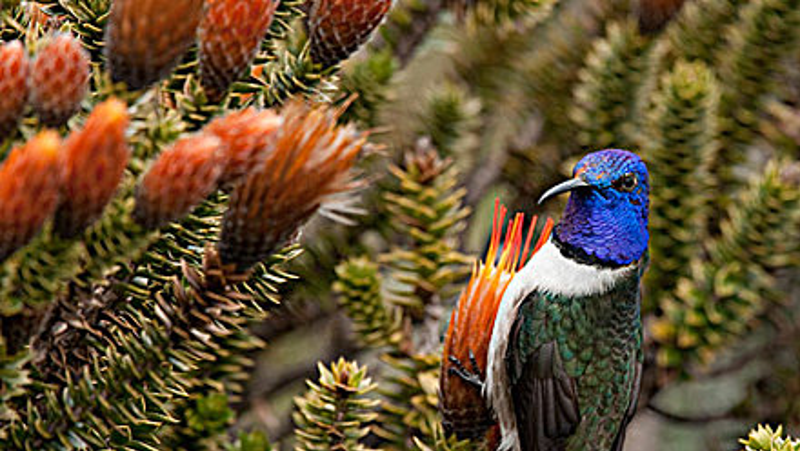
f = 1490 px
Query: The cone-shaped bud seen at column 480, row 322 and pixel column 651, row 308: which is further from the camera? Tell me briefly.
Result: Pixel column 651, row 308, by depth.
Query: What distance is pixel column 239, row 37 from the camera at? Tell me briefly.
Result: It's about 276 mm away.
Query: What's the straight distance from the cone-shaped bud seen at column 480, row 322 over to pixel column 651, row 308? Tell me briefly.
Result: Around 101 mm, point to point.
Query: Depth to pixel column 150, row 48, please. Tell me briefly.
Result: It's about 266 mm away.
